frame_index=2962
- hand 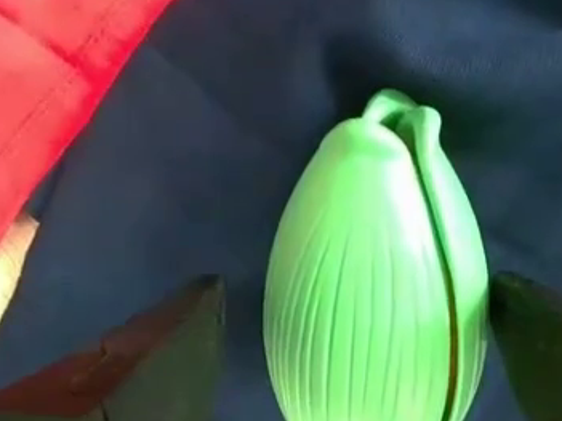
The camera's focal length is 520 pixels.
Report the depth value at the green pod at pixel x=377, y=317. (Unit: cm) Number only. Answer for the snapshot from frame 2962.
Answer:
9.3
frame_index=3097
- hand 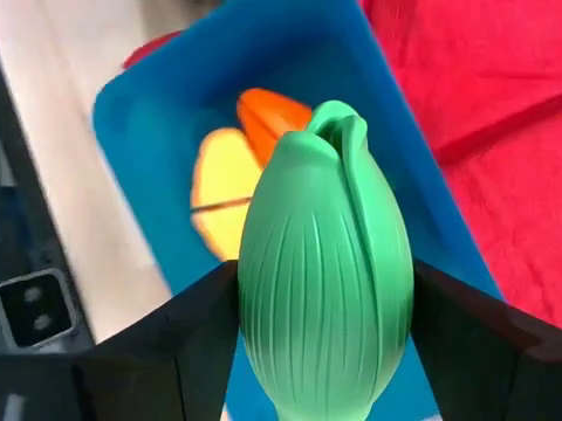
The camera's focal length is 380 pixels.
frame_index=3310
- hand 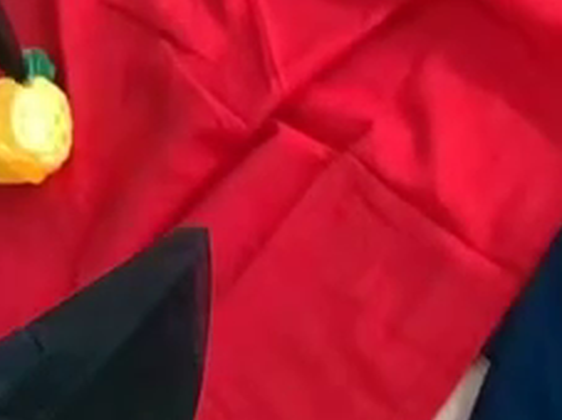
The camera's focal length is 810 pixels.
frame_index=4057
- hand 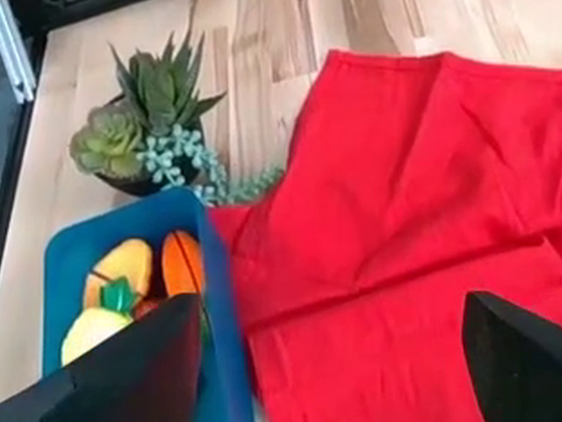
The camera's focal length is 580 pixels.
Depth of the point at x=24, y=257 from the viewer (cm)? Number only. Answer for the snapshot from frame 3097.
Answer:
25.1
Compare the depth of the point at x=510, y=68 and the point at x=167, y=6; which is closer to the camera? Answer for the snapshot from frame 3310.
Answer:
point at x=510, y=68
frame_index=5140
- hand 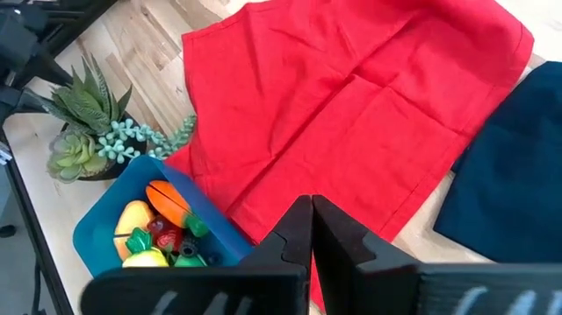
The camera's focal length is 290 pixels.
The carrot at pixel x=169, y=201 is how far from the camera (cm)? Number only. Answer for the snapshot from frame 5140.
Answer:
31.2
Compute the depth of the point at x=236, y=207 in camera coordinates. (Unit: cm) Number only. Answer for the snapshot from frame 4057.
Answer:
47.5
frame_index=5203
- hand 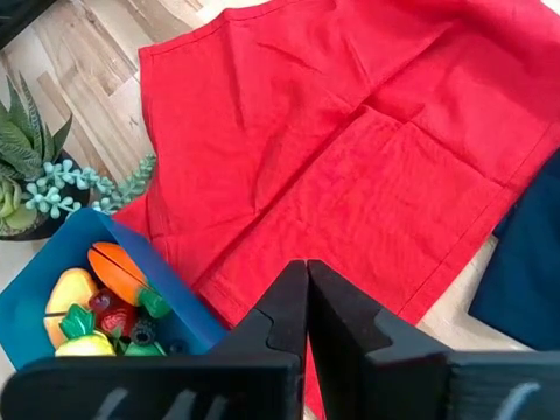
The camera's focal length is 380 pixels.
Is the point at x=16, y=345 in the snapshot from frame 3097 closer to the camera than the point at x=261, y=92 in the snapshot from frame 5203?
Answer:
yes
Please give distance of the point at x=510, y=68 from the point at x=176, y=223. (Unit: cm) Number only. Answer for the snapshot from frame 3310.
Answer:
17.6
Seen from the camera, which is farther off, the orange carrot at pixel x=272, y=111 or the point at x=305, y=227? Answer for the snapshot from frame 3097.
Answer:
orange carrot at pixel x=272, y=111
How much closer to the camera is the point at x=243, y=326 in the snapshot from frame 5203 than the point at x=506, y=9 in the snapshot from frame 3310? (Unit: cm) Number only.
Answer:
30.0
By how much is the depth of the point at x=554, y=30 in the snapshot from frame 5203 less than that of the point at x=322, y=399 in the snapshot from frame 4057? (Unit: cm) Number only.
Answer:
9.7
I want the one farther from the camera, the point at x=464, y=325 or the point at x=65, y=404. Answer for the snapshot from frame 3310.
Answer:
point at x=464, y=325
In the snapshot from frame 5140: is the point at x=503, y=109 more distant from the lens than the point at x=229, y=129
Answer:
no
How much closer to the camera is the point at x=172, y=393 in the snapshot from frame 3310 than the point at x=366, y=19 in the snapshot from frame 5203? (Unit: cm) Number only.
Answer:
26.3
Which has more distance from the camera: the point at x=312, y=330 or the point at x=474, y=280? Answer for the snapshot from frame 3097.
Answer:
point at x=474, y=280
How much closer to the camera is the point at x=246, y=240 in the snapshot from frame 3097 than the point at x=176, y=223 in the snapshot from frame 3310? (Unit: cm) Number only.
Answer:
29.9
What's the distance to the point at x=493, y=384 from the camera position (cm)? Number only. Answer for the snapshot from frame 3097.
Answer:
6.5
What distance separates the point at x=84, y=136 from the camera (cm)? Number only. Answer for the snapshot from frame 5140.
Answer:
31.6
